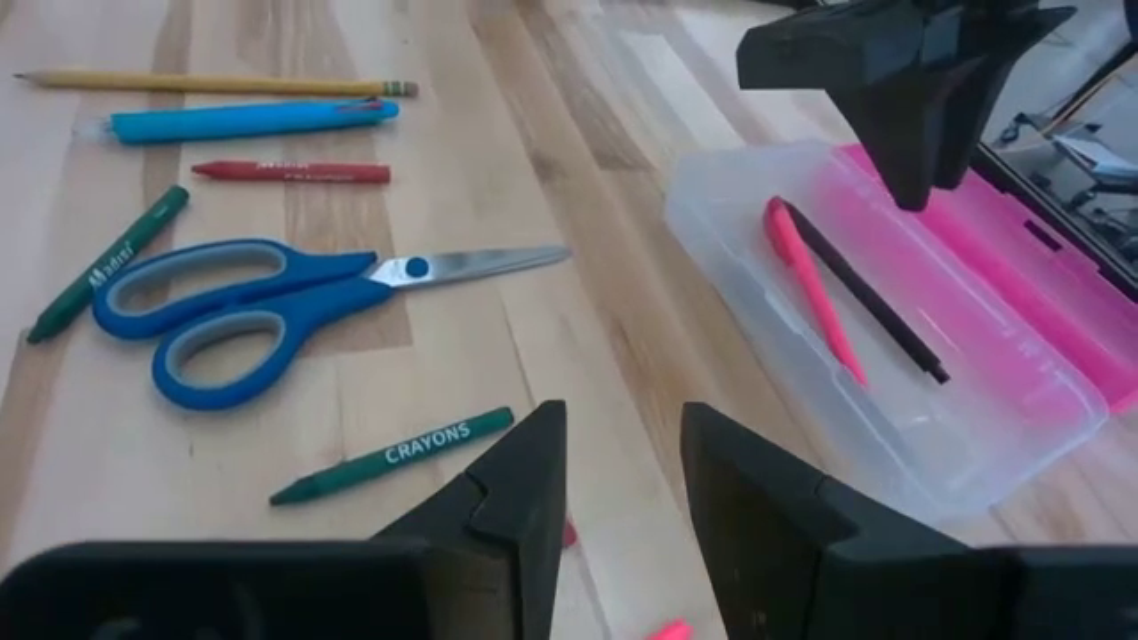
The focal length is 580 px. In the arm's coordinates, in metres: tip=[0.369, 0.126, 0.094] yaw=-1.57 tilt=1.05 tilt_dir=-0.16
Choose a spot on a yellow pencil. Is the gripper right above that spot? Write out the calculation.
Yellow pencil: pixel (112, 80)
Going straight down, the gripper lands at: (514, 578)
Error right in the image ~ -0.219 m
Error up in the image ~ 0.221 m
Image right, in the arm's axes = (cos(yaw), sin(yaw)) = (cos(-1.57), sin(-1.57)) = (0.001, -1.000)
Image up, in the arm's axes = (-sin(yaw), cos(yaw)) = (1.000, 0.001)
Move = error right * image right + error up * image up = -0.219 * (0.001, -1.000) + 0.221 * (1.000, 0.001) = (0.221, 0.219) m
Target = tip + move = (0.369, 0.126) + (0.221, 0.219) = (0.590, 0.345) m
Length of the move = sqrt(0.221**2 + 0.219**2) = 0.311 m
Lined up (within 0.02 m)? 0.311 >= 0.02, so no
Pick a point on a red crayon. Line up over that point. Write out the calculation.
Red crayon: pixel (226, 169)
Going straight down, the gripper lands at: (514, 578)
Error right in the image ~ -0.149 m
Error up in the image ~ 0.171 m
Image right, in the arm's axes = (cos(yaw), sin(yaw)) = (cos(-1.57), sin(-1.57)) = (0.001, -1.000)
Image up, in the arm's axes = (-sin(yaw), cos(yaw)) = (1.000, 0.001)
Move = error right * image right + error up * image up = -0.149 * (0.001, -1.000) + 0.171 * (1.000, 0.001) = (0.171, 0.149) m
Target = tip + move = (0.369, 0.126) + (0.171, 0.149) = (0.540, 0.275) m
Length of the move = sqrt(0.171**2 + 0.149**2) = 0.227 m
Lined up already (within 0.02 m)? 0.227 >= 0.02, so no
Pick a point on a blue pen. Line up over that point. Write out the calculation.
Blue pen: pixel (148, 127)
Going straight down, the gripper lands at: (514, 578)
Error right in the image ~ -0.187 m
Error up in the image ~ 0.185 m
Image right, in the arm's axes = (cos(yaw), sin(yaw)) = (cos(-1.57), sin(-1.57)) = (0.001, -1.000)
Image up, in the arm's axes = (-sin(yaw), cos(yaw)) = (1.000, 0.001)
Move = error right * image right + error up * image up = -0.187 * (0.001, -1.000) + 0.185 * (1.000, 0.001) = (0.185, 0.187) m
Target = tip + move = (0.369, 0.126) + (0.185, 0.187) = (0.554, 0.313) m
Length of the move = sqrt(0.185**2 + 0.187**2) = 0.263 m
Lined up already (within 0.02 m)? 0.263 >= 0.02, so no
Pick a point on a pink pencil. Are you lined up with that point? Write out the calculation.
Pink pencil: pixel (779, 228)
Going straight down, the gripper lands at: (514, 578)
Error right in the image ~ 0.144 m
Error up in the image ~ 0.203 m
Image right, in the arm's axes = (cos(yaw), sin(yaw)) = (cos(-1.57), sin(-1.57)) = (0.001, -1.000)
Image up, in the arm's axes = (-sin(yaw), cos(yaw)) = (1.000, 0.001)
Move = error right * image right + error up * image up = 0.144 * (0.001, -1.000) + 0.203 * (1.000, 0.001) = (0.203, -0.144) m
Target = tip + move = (0.369, 0.126) + (0.203, -0.144) = (0.572, -0.018) m
Length of the move = sqrt(0.203**2 + (-0.144)**2) = 0.249 m
Lined up (within 0.02 m)? 0.249 >= 0.02, so no
